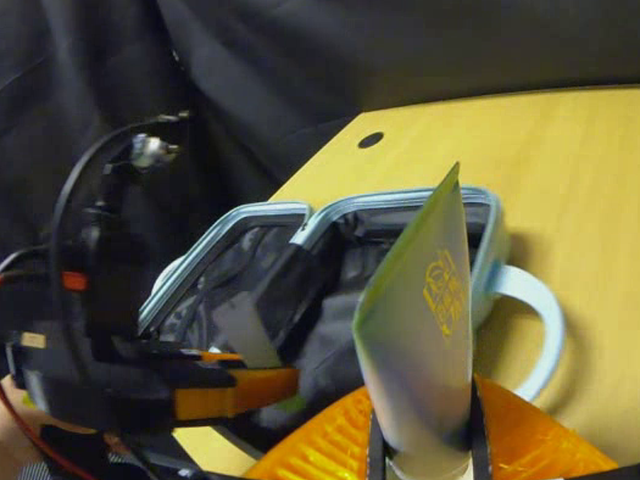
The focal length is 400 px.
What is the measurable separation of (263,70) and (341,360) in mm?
744

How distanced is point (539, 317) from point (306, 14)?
2.327ft

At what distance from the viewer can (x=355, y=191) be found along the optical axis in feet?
1.993

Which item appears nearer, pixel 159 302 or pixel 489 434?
pixel 489 434

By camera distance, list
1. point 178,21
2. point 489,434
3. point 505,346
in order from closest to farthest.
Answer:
point 489,434, point 505,346, point 178,21

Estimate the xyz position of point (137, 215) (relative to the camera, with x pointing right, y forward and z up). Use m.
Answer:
(-0.508, 0.992, 0.066)

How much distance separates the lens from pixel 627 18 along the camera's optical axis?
337 mm

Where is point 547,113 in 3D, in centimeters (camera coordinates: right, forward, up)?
(34.1, 49.5, 22.1)

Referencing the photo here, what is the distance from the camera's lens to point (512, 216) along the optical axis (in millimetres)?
404

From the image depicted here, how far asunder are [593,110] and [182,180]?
0.958 meters

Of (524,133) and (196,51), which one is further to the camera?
(196,51)

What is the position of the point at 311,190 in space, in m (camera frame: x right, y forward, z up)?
(-0.017, 0.695, 0.099)

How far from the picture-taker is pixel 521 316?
1.024 ft

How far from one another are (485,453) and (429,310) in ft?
0.169

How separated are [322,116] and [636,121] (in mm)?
649

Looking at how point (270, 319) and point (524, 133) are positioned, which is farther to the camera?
point (524, 133)

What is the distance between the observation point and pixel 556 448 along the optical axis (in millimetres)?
79

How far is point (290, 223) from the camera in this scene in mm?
581

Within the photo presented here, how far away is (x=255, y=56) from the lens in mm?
804

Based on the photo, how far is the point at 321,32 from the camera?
663mm

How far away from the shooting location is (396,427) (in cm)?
9.6

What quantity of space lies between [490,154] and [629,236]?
260mm

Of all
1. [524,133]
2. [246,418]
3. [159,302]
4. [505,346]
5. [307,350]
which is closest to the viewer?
[505,346]
